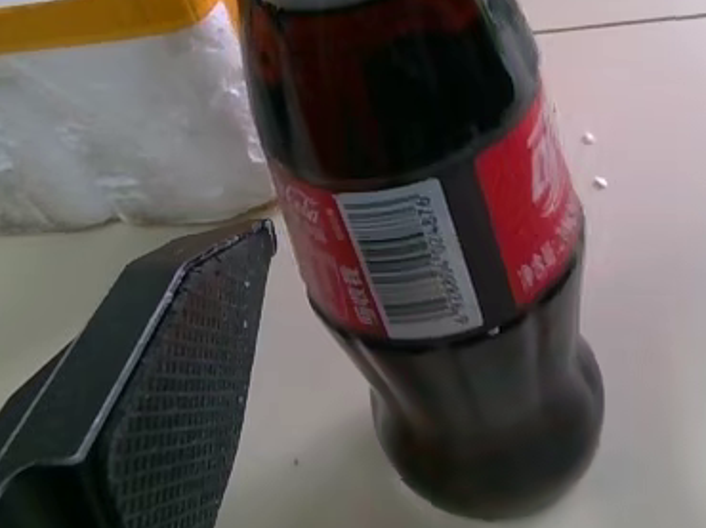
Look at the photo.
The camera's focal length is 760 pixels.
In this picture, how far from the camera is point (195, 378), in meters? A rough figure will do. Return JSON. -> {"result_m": 0.08}
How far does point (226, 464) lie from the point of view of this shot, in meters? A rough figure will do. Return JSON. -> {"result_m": 0.09}
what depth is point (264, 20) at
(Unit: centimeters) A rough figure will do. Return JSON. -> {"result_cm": 11}
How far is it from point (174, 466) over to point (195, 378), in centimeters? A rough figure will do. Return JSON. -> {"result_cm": 1}
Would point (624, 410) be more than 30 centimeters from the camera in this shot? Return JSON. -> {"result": false}
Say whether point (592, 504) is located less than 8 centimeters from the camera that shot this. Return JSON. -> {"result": false}
